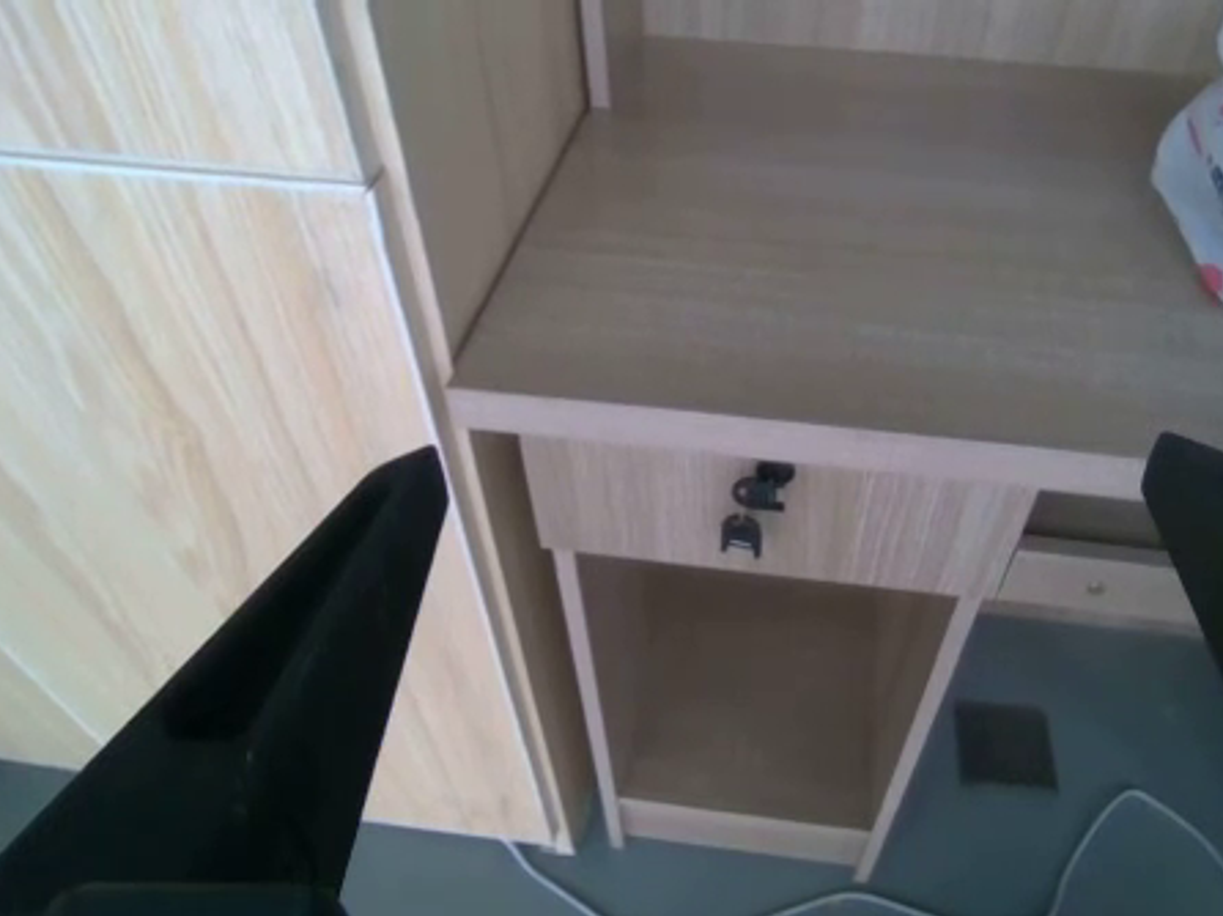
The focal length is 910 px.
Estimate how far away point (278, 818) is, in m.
0.083
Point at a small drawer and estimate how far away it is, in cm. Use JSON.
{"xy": [876, 530], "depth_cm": 49.3}
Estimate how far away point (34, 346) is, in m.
0.456
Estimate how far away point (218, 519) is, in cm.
54.2
